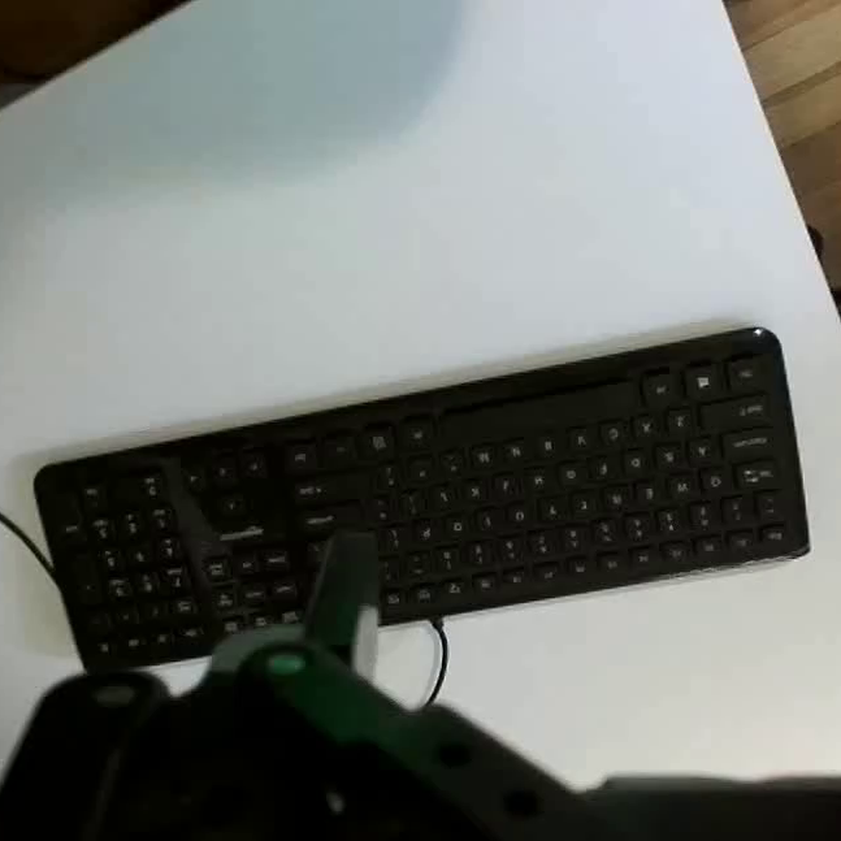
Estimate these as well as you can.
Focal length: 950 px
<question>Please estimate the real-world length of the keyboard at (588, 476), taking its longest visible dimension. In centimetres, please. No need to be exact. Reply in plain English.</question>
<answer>At full length, the keyboard at (588, 476) measures close to 45 cm.</answer>
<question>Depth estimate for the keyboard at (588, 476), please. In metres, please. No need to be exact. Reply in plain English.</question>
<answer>In camera coordinates, the keyboard at (588, 476) has a depth of 0.55 m.</answer>
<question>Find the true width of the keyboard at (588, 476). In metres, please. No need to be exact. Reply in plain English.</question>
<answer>The true width of the keyboard at (588, 476) is 0.14 m.</answer>
